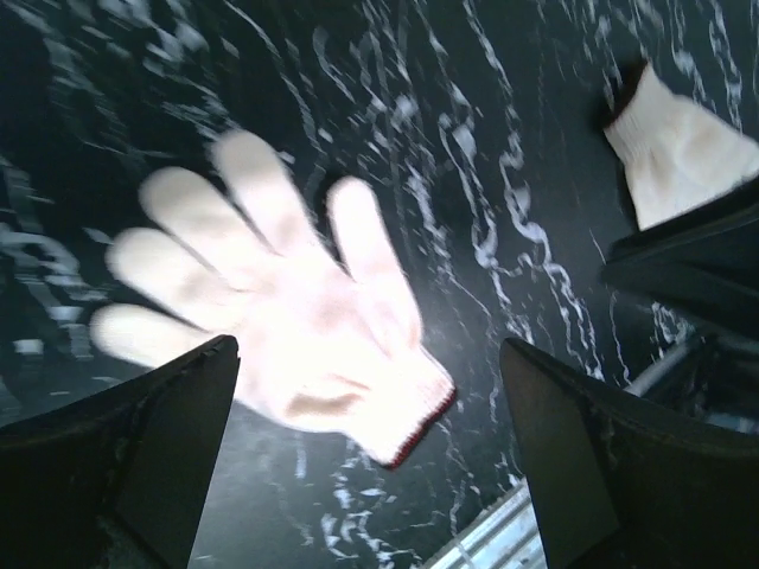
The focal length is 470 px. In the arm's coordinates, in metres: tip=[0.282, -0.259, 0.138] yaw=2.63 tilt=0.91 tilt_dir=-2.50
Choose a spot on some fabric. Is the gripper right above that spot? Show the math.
Fabric: pixel (336, 360)
Spot straight below the gripper: (270, 309)
Offset right in the picture ≈ 0.039 m
Offset up in the picture ≈ -0.032 m
Picture right, in the arm's axes = (cos(yaw), sin(yaw)) = (cos(2.63), sin(2.63)) = (-0.872, 0.490)
Picture up, in the arm's axes = (-sin(yaw), cos(yaw)) = (-0.490, -0.872)
Move = offset right × picture right + offset up × picture up = 0.039 × (-0.872, 0.490) + (-0.032) × (-0.490, -0.872) = (-0.018, 0.047) m
New position = tip + move = (0.282, -0.259) + (-0.018, 0.047) = (0.264, -0.212) m
Distance to move = √((-0.018)² + 0.047²) = 0.050 m
Lined up (within 0.02 m)? 0.050 ≥ 0.02, so no
